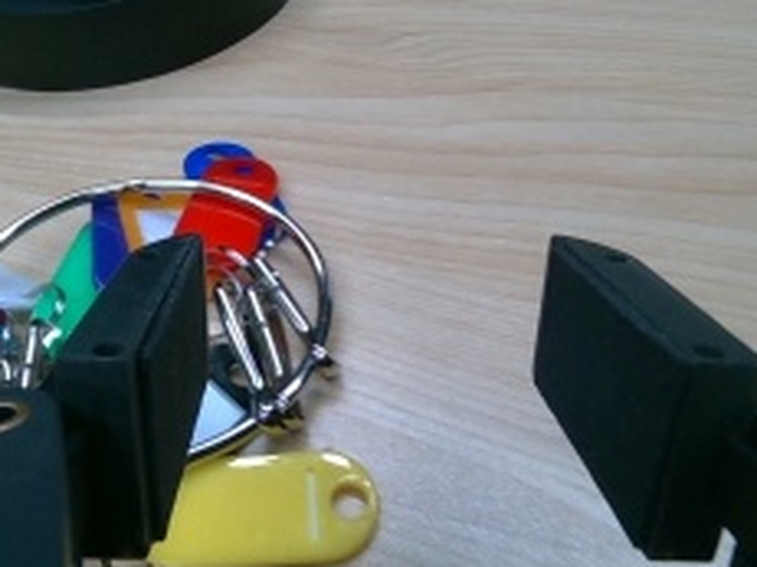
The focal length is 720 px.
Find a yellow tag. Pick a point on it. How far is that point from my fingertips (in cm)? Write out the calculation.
Where the fingertips would meet: at (373, 306), depth ≈ 11.2 cm
Yellow tag: at (276, 509), depth ≈ 13.5 cm
Ahead = object depth - fingertip depth = 13.5 - 11.2 = 2.3 cm
Right of the fingertips ≈ -1.6 cm
Down from the fingertips ≈ 4.0 cm
Distance = √(ahead² + right² + down²) = √(2.3² + (-1.6)² + 4.0²) = 4.9 cm
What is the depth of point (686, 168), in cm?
19.4
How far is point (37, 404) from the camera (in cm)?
7.0
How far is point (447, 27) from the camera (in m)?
0.257
